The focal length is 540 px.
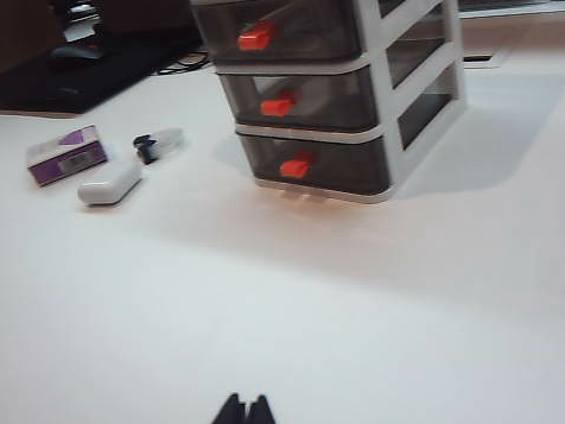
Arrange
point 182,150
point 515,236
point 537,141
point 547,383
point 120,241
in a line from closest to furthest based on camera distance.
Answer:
1. point 547,383
2. point 515,236
3. point 537,141
4. point 120,241
5. point 182,150

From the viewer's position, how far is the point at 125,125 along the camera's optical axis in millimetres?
666

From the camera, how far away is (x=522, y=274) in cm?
28.7

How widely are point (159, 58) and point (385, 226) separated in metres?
0.596

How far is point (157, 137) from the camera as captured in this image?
0.573 m

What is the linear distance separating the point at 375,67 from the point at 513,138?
13.7 cm

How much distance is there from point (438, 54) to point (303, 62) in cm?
12.6

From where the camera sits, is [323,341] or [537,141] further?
[537,141]

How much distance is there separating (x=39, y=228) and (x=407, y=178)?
327mm

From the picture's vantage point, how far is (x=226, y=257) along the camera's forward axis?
1.237 ft

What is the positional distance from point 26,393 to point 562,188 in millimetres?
346

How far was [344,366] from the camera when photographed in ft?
0.887

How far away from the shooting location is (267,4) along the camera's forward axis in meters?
0.336

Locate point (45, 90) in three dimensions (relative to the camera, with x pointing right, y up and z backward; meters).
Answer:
(-0.348, 0.178, -0.808)

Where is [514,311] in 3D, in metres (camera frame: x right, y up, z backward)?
(0.117, -0.050, -0.269)

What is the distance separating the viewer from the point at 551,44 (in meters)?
0.523

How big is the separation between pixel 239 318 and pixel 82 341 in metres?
0.103

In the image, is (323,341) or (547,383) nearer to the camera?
(547,383)

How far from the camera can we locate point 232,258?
37.4 centimetres

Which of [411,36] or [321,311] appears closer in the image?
[321,311]

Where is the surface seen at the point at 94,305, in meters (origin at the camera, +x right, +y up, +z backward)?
(-0.127, -0.064, -0.373)

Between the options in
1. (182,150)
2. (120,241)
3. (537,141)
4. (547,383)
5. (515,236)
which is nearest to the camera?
(547,383)

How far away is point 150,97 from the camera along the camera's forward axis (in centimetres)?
73.2
